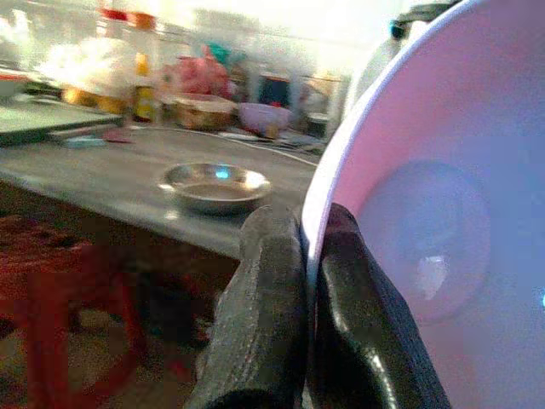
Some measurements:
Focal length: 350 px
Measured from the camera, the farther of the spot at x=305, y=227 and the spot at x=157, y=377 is the spot at x=157, y=377.
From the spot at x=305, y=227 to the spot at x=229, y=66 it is 97 cm.
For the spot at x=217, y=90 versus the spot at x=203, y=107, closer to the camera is the spot at x=203, y=107.
